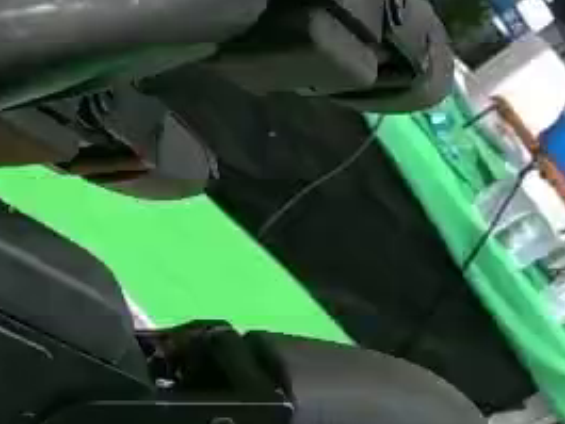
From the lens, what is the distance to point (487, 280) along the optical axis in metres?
0.925

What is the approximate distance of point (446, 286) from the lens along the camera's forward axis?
3.060 ft

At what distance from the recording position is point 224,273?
1.586 feet

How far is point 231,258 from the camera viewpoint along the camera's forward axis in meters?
0.503

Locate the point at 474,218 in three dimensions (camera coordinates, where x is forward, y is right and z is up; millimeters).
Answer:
(905, 206, -8)

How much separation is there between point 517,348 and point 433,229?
0.579 feet

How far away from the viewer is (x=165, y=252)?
0.437m

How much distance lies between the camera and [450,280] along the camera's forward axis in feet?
3.051

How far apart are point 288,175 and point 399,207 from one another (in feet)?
0.405

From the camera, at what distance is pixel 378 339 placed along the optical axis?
96.8 cm

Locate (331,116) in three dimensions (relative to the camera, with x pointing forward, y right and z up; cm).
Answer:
(85.8, 5.0, 9.7)

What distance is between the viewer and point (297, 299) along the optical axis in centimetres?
55.5

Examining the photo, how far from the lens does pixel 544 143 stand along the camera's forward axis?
1.029m

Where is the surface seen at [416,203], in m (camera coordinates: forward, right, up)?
(0.897, 0.143, 0.008)

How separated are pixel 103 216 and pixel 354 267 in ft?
1.822
